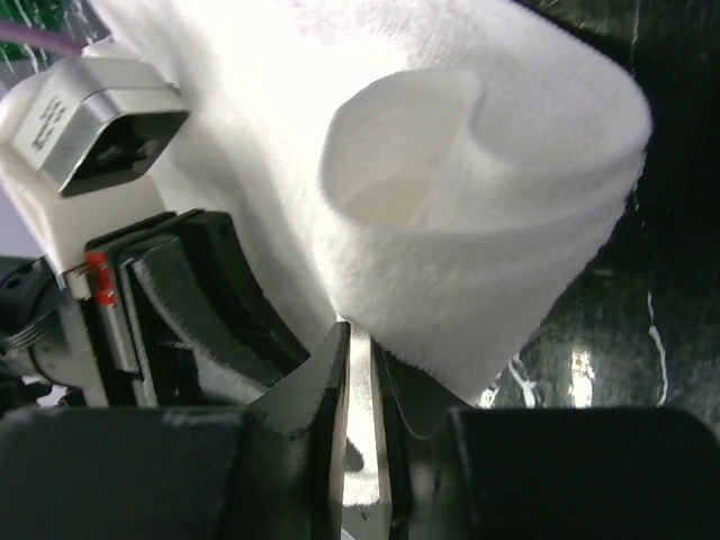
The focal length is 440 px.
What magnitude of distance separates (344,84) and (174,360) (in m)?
0.12

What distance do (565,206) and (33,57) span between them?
0.52 meters

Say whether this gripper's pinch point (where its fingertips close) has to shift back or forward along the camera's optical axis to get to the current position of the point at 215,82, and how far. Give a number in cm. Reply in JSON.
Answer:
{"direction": "forward", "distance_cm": 3.3}

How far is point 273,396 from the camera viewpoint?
87 millimetres

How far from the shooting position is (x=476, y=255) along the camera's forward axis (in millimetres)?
107

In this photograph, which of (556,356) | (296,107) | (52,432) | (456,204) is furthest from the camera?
(296,107)

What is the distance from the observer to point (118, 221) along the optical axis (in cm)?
16.3

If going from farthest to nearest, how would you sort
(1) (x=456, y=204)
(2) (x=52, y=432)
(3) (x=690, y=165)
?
1. (1) (x=456, y=204)
2. (3) (x=690, y=165)
3. (2) (x=52, y=432)

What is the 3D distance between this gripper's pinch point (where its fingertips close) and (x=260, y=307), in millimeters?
67

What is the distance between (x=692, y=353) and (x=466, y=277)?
0.06m

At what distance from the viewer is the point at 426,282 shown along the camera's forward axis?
0.11m

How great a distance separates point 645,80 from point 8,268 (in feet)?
0.80

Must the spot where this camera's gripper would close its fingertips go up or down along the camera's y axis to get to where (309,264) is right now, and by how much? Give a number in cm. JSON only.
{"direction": "up", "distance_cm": 2.4}

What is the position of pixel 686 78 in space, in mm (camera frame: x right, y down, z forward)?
(62, -38, 84)

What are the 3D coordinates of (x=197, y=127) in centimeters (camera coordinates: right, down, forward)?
(-7.6, -6.7, 19.9)

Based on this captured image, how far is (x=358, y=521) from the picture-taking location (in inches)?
14.18

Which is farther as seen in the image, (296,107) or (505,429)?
(296,107)

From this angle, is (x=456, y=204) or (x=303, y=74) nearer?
(x=456, y=204)

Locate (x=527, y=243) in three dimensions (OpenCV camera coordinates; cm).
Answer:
(3.9, -0.7, 10.5)

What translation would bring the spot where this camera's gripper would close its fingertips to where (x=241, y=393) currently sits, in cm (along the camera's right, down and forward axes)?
(-4.6, 2.6, 2.0)

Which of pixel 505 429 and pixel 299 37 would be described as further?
pixel 299 37

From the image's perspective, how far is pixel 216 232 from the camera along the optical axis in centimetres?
18.7

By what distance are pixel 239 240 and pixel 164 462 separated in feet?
0.60

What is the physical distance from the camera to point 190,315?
160 millimetres

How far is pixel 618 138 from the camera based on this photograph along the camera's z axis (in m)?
0.09

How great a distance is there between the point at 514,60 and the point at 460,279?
5.4cm

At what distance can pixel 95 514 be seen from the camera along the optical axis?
0.03 m
